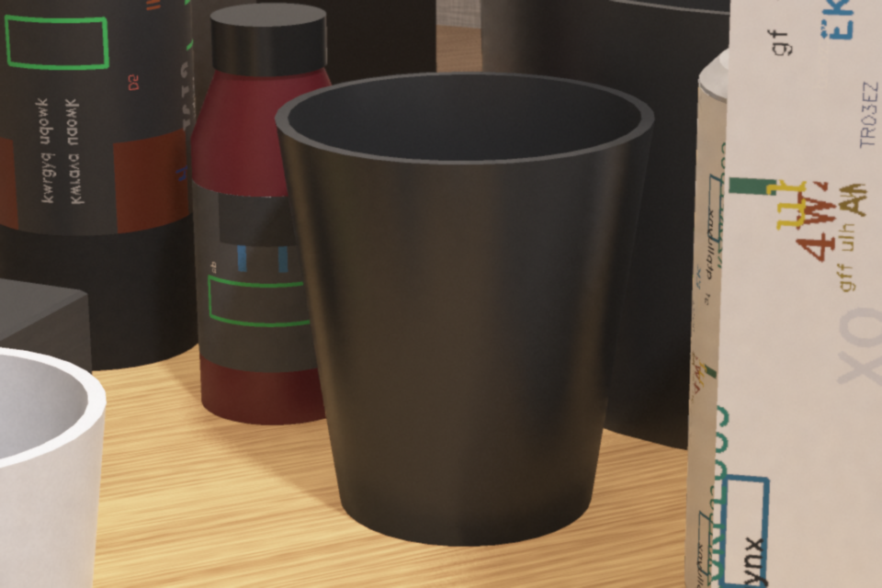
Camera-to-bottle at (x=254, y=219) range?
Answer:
60.6 cm
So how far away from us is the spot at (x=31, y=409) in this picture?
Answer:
43.3 cm
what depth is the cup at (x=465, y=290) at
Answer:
52.1 cm
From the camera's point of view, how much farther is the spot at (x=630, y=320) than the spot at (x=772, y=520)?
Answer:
20.2 cm
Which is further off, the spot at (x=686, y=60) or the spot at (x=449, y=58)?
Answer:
The spot at (x=449, y=58)
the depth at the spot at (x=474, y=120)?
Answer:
59.0 cm
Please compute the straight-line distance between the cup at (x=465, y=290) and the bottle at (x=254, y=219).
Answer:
10.2 cm
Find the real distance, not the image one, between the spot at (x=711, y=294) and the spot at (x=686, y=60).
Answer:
10.3 cm
